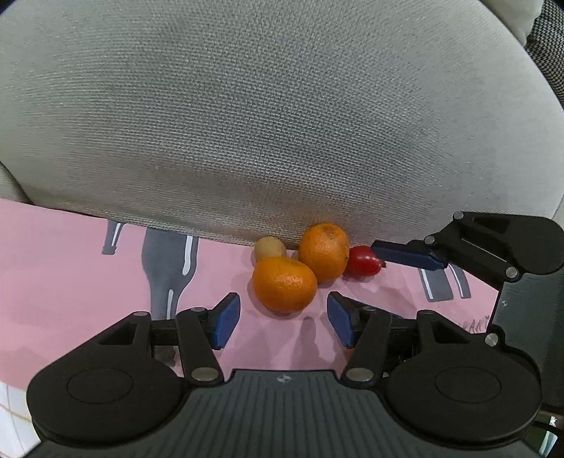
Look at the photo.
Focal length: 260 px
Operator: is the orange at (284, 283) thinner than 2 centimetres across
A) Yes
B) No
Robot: B
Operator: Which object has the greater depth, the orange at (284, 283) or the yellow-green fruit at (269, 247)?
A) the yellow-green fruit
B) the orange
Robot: A
